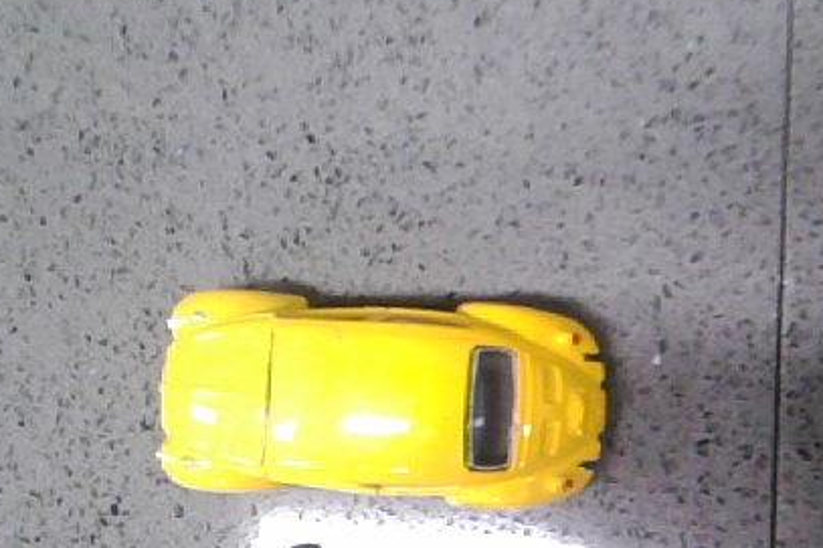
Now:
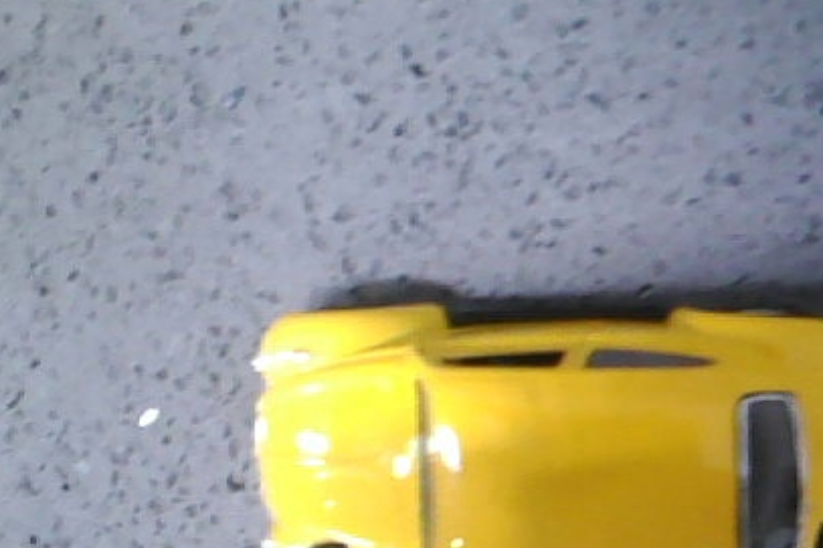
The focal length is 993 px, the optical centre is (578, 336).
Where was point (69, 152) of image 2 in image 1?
[63, 180]
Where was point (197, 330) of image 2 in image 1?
[134, 310]
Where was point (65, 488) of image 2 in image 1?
[21, 424]
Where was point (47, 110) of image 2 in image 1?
[52, 150]
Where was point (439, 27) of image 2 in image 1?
[328, 111]
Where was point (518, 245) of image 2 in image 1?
[367, 260]
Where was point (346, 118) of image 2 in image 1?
[258, 167]
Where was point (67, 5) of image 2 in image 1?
[77, 81]
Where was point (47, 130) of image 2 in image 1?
[49, 164]
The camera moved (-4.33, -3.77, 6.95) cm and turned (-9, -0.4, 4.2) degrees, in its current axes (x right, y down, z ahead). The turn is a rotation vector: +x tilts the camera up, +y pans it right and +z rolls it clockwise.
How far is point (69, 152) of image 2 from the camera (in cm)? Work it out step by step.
Match in image 1: (63, 180)
Lens distortion: small
With the camera's turn undone = (63, 180) rotated by (9, 0.4, -4.2) degrees = (38, 56)
Parallax in y = 56 - 152 = -96 px
Pixels from centre = 56 - 336 = -280 px
Depth = (focal length · move down - pixels from centre · move ahead) / parallax = (993 · (-3.77) - (-280) · 6.95) / (-96) = (-3743.61 - (-1946)) / (-96) = -1797.61 / (-96) = 18.7 cm
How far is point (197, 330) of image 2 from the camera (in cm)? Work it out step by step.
Match in image 1: (134, 310)
Lens distortion: small
With the camera's turn undone = (134, 310) rotated by (9, 0.4, -4.2) degrees = (130, 185)
Parallax in y = 185 - 330 = -145 px
Pixels from centre = 185 - 336 = -151 px
Depth = (focal length · move down - pixels from centre · move ahead) / parallax = (993 · (-3.77) - (-151) · 6.95) / (-145) = (-3743.61 - (-1049.45)) / (-145) = -2694.16 / (-145) = 18.6 cm
